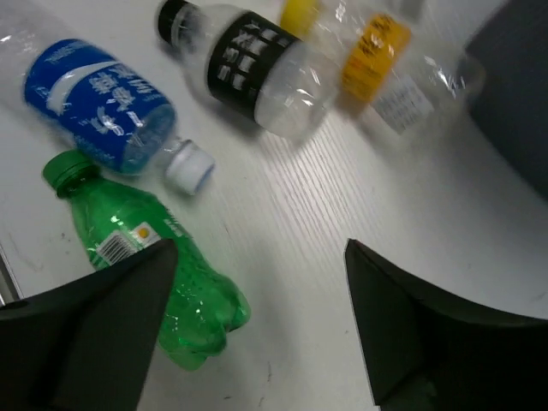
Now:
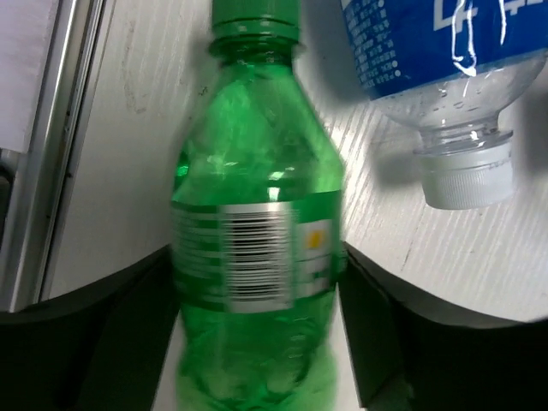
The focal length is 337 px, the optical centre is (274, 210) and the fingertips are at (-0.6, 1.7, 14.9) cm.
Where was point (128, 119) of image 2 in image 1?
[39, 276]
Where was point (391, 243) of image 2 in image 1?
[216, 227]
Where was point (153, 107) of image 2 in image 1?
[45, 261]
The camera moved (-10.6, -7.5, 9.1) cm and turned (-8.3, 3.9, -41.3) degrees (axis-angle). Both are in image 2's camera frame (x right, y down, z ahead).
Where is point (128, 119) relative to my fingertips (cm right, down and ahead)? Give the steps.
Match in image 1: (39, 276)
Lens distortion: small
Corrected for the turn = (39, 276) rotated by (8.3, -3.9, 41.3) degrees = (33, 42)
Disparity in x = 33 − 128 = -95 px
Pixels from centre = 33 − 274 = -241 px
Depth = (focal length × move right − pixels from centre × move ahead) ÷ disparity = (337 × (-10.6) − (-241) × 9.1) ÷ (-95) = (-3572.2 − (-2193.1)) ÷ (-95) = -1379.1 ÷ (-95) = 14.5 cm
Right of the camera = (x − centre x) × depth ÷ focal length = (128 − 274) × 14.5 ÷ 337 = -6.3 cm
Down from the camera = (y − centre y) × depth ÷ focal length = (119 − 210) × 14.5 ÷ 337 = -3.9 cm
From the fingertips = (right, down, depth) − fingertips = (-6.3, -3.9, 14.5) − (-0.6, 1.7, 14.9) = (-5.7, -5.6, -0.4) cm
Is that point where the fingertips would close? no
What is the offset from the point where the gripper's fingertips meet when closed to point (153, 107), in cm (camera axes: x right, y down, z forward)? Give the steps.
Match in image 1: (45, 261)
Lens distortion: small
Corrected for the turn = (45, 261) rotated by (8.3, -3.9, 41.3) degrees = (48, 33)
Disparity in x = 48 − 153 = -105 px
Pixels from centre = 48 − 274 = -226 px
Depth = (focal length × move right − pixels from centre × move ahead) ÷ disparity = (337 × (-10.6) − (-226) × 9.1) ÷ (-105) = (-3572.2 − (-2056.6)) ÷ (-105) = -1515.6 ÷ (-105) = 14.4 cm
Right of the camera = (x − centre x) × depth ÷ focal length = (153 − 274) × 14.4 ÷ 337 = -5.2 cm
Down from the camera = (y − centre y) × depth ÷ focal length = (107 − 210) × 14.4 ÷ 337 = -4.4 cm
From the fingertips = (right, down, depth) − fingertips = (-5.2, -4.4, 14.4) − (-0.6, 1.7, 14.9) = (-4.6, -6.1, -0.5) cm
Is that point where the fingertips would close? no
